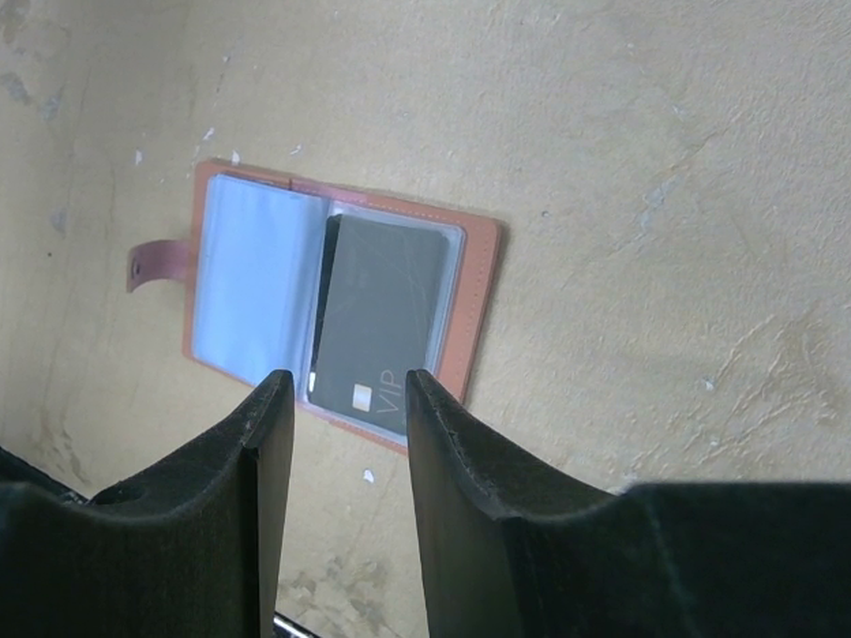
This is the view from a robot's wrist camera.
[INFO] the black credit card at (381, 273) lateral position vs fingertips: right 1.2 centimetres
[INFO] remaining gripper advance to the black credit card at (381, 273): 8.7 centimetres
